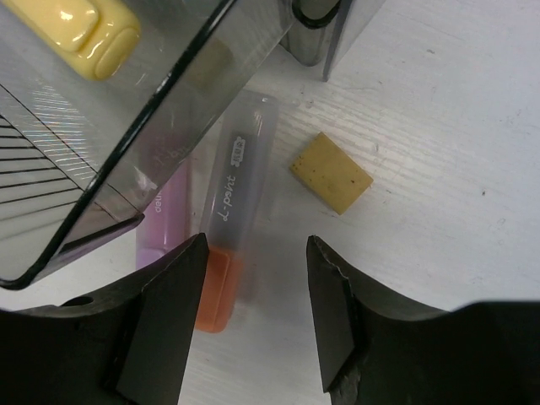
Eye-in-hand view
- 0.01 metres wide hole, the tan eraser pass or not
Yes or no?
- no
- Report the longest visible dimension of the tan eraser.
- About 0.032 metres.
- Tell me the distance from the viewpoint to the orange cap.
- Around 0.154 metres.
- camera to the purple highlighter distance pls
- About 0.157 metres from the camera.
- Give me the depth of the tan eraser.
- That's 0.146 metres.
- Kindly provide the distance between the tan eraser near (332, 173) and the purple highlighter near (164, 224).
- I'd say 0.082 metres.
